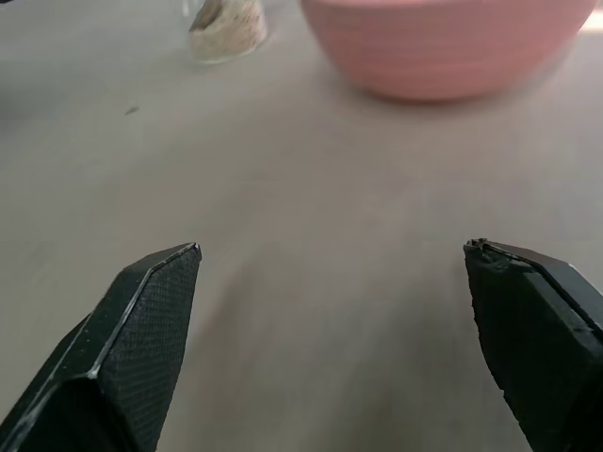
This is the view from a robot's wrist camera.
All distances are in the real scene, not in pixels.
Prompt: How far is it from point (403, 233) over to point (242, 381)?
Response: 6.8cm

Prompt: distance from camera to point (403, 233)?
Response: 12.4cm

Prompt: Next: point (522, 342) or point (242, 381), which is closer to the camera?
Response: point (522, 342)

Prompt: How far away does point (153, 380) sit from the point where this was shot?
Response: 7.0cm

Prompt: What distance is there between point (447, 82) and point (539, 282)?
Response: 11.1cm

Prompt: distance point (153, 380) and point (522, 342)
Response: 7.0cm

Prompt: I want to know how far point (539, 282) is from the camera.
Response: 6.9cm

Prompt: distance camera point (447, 82)
Response: 15.4cm

